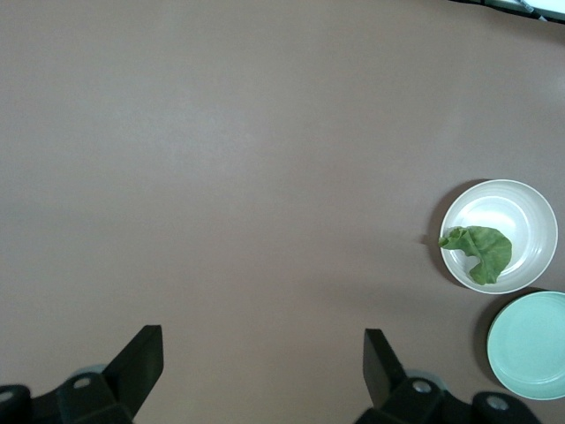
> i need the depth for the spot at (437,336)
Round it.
approx. 62 centimeters
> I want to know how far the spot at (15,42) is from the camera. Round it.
approx. 59 centimeters
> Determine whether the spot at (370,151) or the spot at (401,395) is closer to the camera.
the spot at (401,395)
